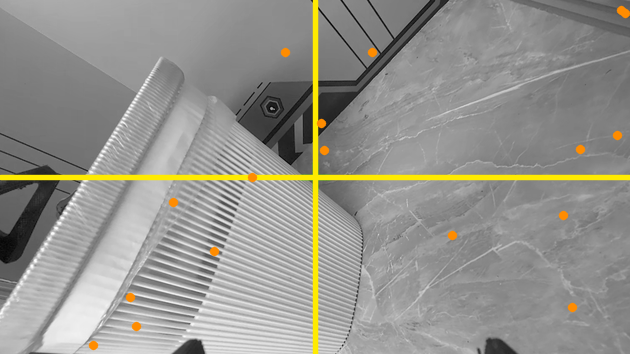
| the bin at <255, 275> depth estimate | 26 centimeters |
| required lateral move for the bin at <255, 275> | Left |
